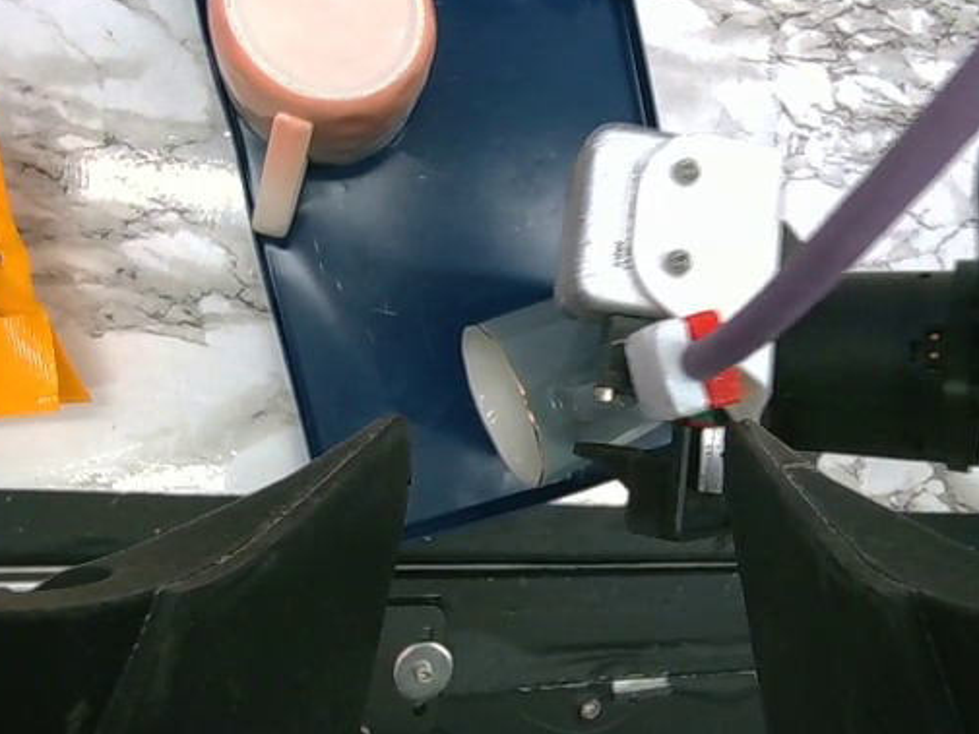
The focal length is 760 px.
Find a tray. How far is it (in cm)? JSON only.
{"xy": [419, 256], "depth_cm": 38.5}
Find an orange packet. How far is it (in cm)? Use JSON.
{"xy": [4, 285], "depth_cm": 29.6}
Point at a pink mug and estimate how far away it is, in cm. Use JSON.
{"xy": [322, 14], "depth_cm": 28.3}
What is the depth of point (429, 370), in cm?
38.8
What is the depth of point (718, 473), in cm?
21.2
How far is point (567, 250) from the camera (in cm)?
16.7
